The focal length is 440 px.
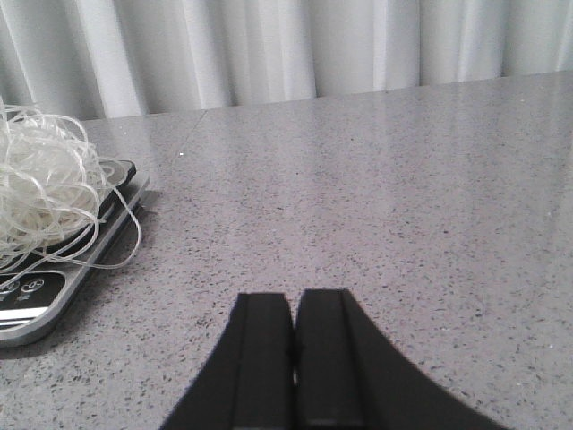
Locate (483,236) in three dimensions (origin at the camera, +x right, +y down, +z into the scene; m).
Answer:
(0.131, 0.021, 0.291)

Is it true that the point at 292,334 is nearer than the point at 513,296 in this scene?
Yes

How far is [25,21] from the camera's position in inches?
25.08

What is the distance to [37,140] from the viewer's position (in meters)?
0.29

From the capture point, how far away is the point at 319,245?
30.2 cm

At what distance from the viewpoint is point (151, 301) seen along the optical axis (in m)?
0.27

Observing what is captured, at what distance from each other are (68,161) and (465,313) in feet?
0.83

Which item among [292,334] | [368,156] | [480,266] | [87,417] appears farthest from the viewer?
[368,156]

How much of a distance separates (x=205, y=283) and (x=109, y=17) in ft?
1.68

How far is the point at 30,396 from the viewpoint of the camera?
212mm

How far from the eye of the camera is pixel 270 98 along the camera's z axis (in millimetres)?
697

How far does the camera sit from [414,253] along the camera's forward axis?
0.926ft

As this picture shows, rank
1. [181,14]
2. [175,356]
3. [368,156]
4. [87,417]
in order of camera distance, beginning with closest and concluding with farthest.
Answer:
[87,417], [175,356], [368,156], [181,14]

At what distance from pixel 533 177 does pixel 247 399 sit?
35.9 centimetres

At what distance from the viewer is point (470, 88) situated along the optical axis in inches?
24.57

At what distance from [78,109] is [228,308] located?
1.942 ft

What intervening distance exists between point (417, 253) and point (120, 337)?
0.18 m

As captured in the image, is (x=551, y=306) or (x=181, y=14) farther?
(x=181, y=14)

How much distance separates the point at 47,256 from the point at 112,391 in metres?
0.10

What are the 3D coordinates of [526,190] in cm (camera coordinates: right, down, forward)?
(18.6, -1.1, 34.1)

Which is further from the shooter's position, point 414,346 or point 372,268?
point 372,268

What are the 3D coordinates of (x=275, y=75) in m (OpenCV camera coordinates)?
(-0.013, -0.199, 0.683)

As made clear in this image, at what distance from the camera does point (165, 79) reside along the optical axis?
2.290 ft
